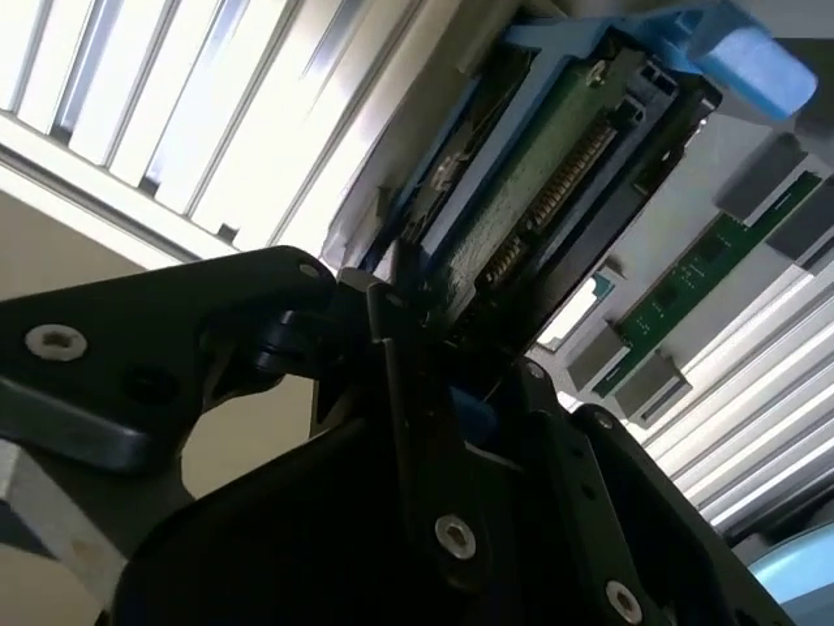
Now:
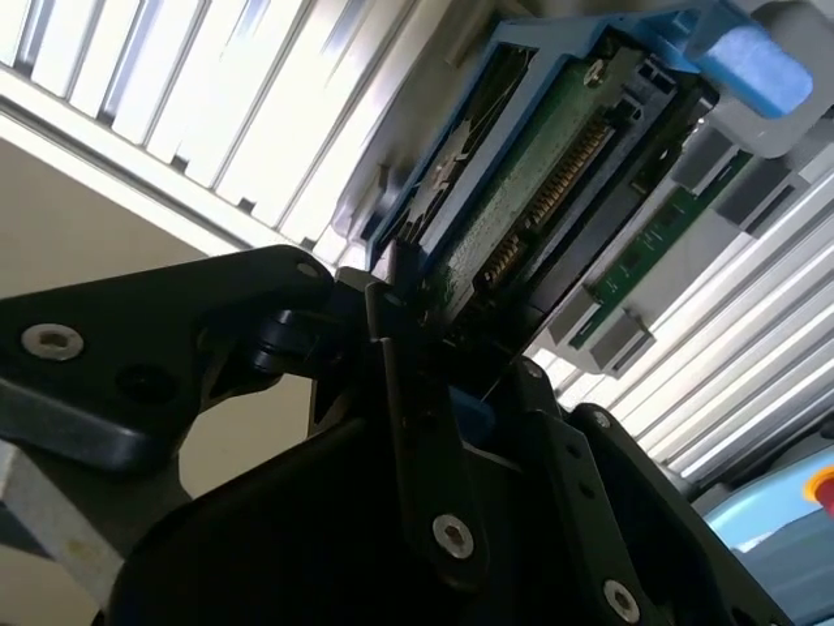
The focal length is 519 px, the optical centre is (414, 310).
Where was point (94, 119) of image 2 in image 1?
[46, 135]
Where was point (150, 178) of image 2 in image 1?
[115, 203]
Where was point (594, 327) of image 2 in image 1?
[623, 374]
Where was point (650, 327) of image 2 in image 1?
[683, 369]
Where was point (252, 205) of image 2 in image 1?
[233, 233]
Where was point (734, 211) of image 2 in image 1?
[791, 245]
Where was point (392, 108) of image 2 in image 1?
[391, 126]
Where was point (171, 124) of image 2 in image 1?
[137, 142]
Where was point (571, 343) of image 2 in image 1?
[595, 390]
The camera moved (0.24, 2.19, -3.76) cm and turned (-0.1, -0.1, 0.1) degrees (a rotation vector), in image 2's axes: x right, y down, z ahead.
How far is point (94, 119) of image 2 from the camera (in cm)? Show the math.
Same point in image 1: (46, 135)
Lens distortion: small
Without the rotation = (46, 135) rotated by (0.1, 0.1, -0.1) degrees = (47, 135)
Disparity in x = 47 - 94 = -47 px
Pixels from centre = 47 - 414 = -367 px
Depth = (focal length · move right - pixels from centre · move ahead) / disparity = (519 · 0.24 - (-367) · (-3.76)) / (-47) = (124.56 - 1379.92) / (-47) = -1255.36 / (-47) = 26.7 cm
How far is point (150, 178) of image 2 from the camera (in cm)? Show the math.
Same point in image 1: (115, 203)
Lens distortion: small
Without the rotation = (115, 203) rotated by (0.1, 0.1, -0.1) degrees = (116, 203)
Disparity in x = 116 - 150 = -34 px
Pixels from centre = 116 - 414 = -298 px
Depth = (focal length · move right - pixels from centre · move ahead) / disparity = (519 · 0.24 - (-298) · (-3.76)) / (-34) = (124.56 - 1120.48) / (-34) = -995.92 / (-34) = 29.3 cm
